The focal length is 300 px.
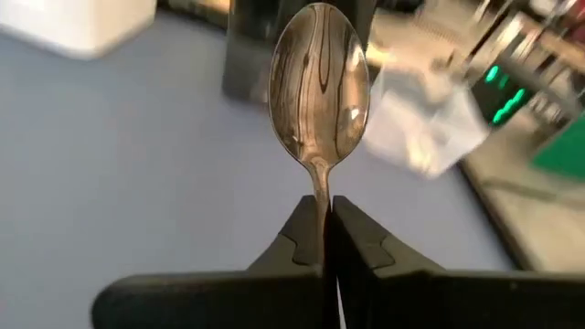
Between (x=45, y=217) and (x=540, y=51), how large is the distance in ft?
13.287

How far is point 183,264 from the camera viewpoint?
22.4 centimetres

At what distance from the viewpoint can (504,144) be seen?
2812mm

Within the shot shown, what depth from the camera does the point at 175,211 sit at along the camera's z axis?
25.2cm

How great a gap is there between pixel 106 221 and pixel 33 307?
0.215 feet

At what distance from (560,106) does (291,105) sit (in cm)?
336.3

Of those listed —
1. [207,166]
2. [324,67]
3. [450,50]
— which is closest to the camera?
[324,67]

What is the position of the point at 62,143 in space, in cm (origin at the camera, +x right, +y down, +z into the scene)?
(-20.2, -1.8, 26.0)

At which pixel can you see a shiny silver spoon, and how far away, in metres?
(320,83), 0.103 metres

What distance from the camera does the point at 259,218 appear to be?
0.275 metres

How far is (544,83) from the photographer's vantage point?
104.08 inches

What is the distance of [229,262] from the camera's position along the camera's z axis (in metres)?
0.238

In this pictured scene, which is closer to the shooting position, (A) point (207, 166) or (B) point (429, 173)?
(A) point (207, 166)

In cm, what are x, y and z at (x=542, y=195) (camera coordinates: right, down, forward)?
(202.3, 25.7, 239.2)

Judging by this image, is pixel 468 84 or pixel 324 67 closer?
pixel 324 67

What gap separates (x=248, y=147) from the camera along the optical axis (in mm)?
336

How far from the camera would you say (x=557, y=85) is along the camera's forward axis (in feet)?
9.206

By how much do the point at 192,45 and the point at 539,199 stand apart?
2.857 meters
